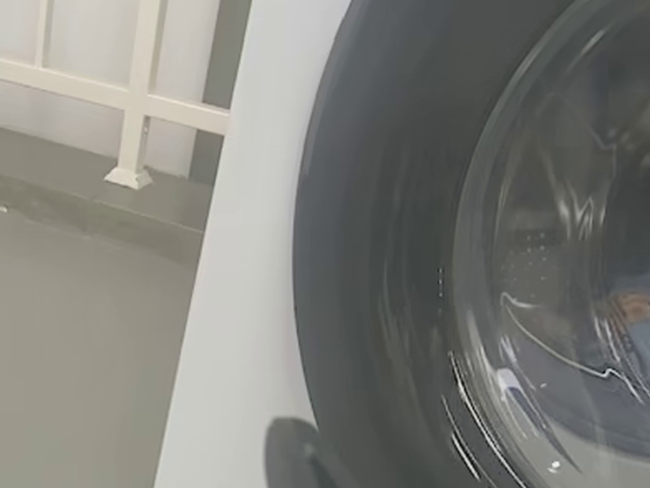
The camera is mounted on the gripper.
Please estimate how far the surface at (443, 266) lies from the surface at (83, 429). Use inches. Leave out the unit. 21.6
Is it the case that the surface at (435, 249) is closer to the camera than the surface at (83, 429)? Yep
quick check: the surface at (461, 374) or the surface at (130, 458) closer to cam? surface at (461, 374)
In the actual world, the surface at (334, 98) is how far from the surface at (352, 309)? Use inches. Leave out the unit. 5.0
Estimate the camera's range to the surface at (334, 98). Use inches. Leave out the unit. 18.8
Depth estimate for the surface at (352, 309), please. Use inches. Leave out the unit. 20.2
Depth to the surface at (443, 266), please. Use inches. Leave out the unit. 20.6
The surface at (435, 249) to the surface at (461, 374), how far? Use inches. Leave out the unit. 3.2
